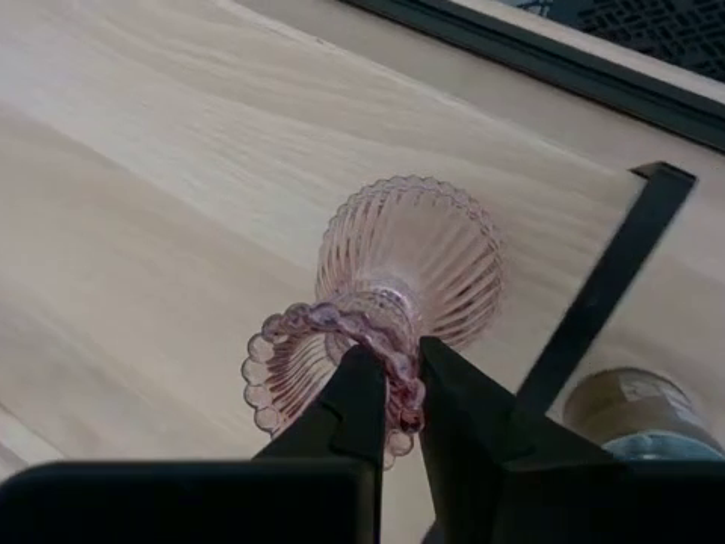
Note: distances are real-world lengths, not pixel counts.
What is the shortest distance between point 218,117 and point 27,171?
0.409 ft

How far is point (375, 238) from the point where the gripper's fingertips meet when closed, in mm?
61

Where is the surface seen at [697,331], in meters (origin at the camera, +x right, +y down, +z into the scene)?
(0.199, 0.036, 0.296)

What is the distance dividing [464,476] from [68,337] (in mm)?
265

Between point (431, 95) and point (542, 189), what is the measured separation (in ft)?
0.175

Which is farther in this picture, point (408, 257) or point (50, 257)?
point (50, 257)

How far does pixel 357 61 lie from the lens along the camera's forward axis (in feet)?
0.628

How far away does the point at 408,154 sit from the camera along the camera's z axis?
7.44 inches

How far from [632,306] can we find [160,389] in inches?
10.92

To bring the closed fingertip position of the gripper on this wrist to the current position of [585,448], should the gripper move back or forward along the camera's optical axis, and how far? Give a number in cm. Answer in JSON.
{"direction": "back", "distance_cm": 4.8}

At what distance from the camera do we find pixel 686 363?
30.0 cm

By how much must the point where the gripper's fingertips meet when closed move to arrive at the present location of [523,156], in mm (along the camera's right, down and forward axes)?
(49, -60, 67)

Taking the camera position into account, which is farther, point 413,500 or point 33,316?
point 33,316

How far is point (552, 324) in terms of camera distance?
0.181 metres

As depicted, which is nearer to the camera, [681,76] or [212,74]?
[212,74]

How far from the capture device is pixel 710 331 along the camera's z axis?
29.4cm

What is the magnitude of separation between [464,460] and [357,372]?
0.95 inches

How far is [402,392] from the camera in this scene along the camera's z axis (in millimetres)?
93

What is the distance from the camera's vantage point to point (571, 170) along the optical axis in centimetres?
17.2

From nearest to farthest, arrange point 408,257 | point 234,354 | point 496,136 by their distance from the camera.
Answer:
point 408,257 < point 496,136 < point 234,354

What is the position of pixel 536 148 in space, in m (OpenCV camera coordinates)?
(0.061, -0.043, 0.174)

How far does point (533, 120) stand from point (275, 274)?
0.642 ft

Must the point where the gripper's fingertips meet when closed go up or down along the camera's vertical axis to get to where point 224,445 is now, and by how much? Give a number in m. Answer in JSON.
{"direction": "down", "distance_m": 0.066}

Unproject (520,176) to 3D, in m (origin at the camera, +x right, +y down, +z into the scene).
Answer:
(0.056, -0.034, 0.177)

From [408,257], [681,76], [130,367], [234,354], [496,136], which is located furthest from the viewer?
[681,76]

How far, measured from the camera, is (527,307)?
183mm

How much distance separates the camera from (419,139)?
0.187 meters
